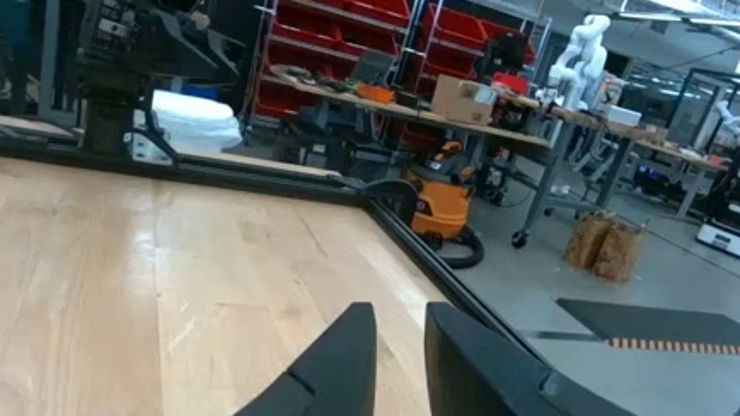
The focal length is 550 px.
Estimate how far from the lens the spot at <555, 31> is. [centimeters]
The camera is 557.2 centimeters from the spot at <555, 31>.
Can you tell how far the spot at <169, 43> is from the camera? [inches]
Roughly 19.8 inches.
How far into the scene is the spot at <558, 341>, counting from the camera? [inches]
It's roughly 103.2 inches from the lens.
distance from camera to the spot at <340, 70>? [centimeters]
Estimated at 381.1 centimeters.
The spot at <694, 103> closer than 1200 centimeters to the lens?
yep
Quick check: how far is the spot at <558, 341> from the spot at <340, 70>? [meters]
About 2.247 meters apart.
